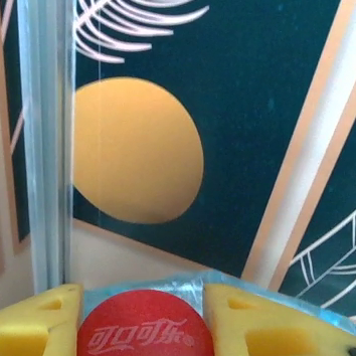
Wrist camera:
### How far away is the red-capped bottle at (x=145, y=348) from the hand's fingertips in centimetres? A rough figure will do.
3 cm

